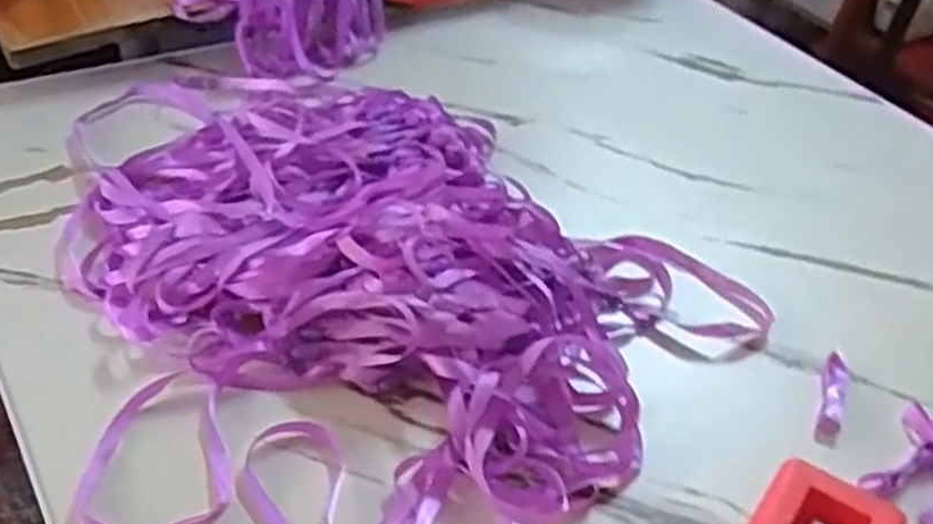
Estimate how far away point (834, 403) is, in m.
0.531
